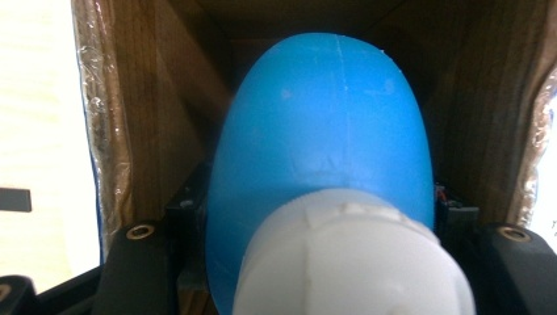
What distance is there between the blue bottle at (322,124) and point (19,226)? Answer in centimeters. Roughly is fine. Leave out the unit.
32
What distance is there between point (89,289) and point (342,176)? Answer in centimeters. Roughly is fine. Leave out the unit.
7
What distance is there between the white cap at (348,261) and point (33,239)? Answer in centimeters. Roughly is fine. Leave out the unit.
32
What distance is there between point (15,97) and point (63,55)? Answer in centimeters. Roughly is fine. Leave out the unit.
6
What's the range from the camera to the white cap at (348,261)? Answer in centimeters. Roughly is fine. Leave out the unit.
5
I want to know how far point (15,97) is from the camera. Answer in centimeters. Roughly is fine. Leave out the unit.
24
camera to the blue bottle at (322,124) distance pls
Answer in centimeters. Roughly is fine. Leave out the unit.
7
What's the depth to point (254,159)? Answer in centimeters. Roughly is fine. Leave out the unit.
7
